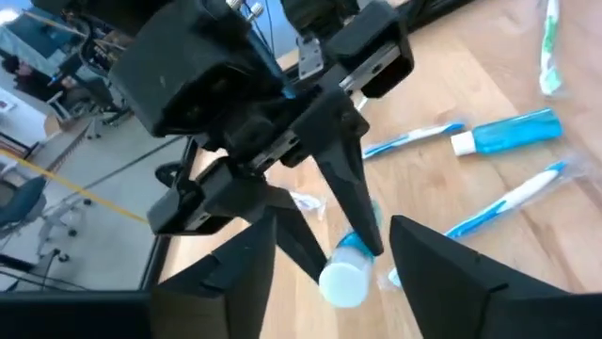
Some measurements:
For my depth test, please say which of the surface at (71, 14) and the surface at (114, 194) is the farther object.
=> The surface at (114, 194)
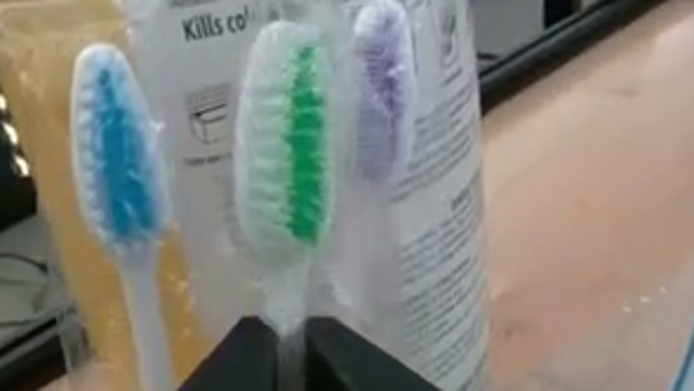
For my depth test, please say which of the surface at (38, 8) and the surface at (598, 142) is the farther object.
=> The surface at (598, 142)
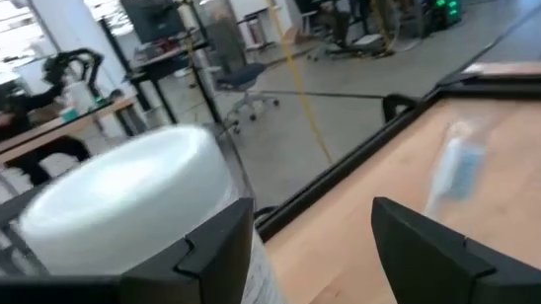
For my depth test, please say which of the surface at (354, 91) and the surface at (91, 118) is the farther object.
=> The surface at (354, 91)
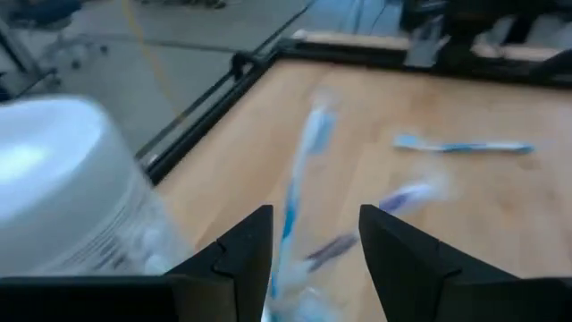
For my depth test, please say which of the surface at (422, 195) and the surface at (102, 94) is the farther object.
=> The surface at (102, 94)
